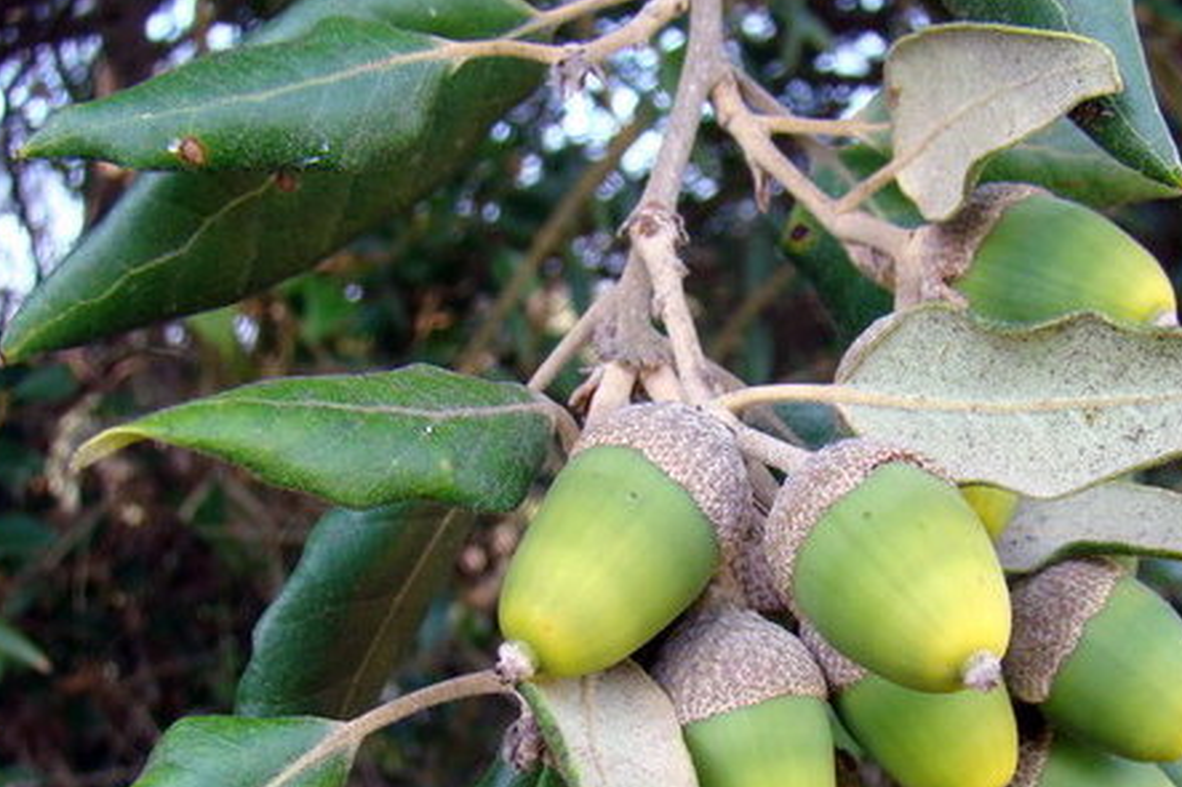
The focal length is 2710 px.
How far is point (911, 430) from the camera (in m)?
0.227
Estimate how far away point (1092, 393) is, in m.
0.220
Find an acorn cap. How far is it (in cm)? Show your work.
Position in the image: (684, 457)
Opposite edges: (615, 412), (751, 505)
Size in pixels = √((751 − 615)² + (505 − 412)²) = 165 px
Real size ≈ 1.4 cm
Depth = focal length × real size / size in pixels = 2710 × 1.4 / 165 = 23.0 cm
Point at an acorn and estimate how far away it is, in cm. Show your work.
Position in the image: (623, 537)
Opposite edges: (524, 668), (713, 417)
Size in pixels = √((713 − 524)² + (668 − 417)²) = 314 px
Real size ≈ 2.5 cm
Depth = focal length × real size / size in pixels = 2710 × 2.5 / 314 = 21.6 cm
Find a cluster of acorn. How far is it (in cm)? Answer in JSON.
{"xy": [863, 665], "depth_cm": 21.7}
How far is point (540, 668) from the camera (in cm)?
21.4
